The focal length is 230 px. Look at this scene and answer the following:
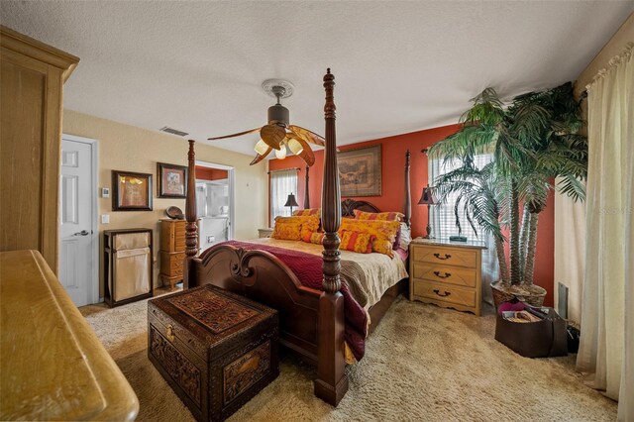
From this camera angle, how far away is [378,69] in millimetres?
1944

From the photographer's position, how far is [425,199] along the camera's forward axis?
121 inches

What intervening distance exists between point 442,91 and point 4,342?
9.72ft

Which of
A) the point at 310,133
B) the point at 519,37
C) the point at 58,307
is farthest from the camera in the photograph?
the point at 310,133

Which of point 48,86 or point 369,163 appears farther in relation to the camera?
point 369,163

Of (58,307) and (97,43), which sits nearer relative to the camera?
(58,307)

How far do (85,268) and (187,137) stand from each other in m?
2.27

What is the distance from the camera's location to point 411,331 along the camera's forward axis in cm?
230

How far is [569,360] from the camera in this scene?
1842mm

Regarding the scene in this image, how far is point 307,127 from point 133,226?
2877 millimetres

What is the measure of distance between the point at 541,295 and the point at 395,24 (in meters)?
2.69

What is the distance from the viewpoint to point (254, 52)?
1735mm

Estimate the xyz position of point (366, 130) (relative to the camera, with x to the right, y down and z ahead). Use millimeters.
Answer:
(721, -1186, 3424)

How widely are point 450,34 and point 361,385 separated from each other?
2.48m

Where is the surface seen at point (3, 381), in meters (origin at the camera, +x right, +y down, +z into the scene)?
(-0.44, 0.24, 0.33)

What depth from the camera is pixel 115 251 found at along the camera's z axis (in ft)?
9.66

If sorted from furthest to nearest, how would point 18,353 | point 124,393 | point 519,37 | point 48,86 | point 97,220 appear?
1. point 97,220
2. point 519,37
3. point 48,86
4. point 18,353
5. point 124,393

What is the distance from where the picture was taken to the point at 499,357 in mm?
1898

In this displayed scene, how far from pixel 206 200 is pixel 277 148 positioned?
405cm

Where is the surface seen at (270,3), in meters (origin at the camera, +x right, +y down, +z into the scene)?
(-0.27, -1.20, 1.35)

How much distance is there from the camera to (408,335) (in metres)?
2.23

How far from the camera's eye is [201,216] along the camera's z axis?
4.95 meters

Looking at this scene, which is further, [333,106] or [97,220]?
[97,220]
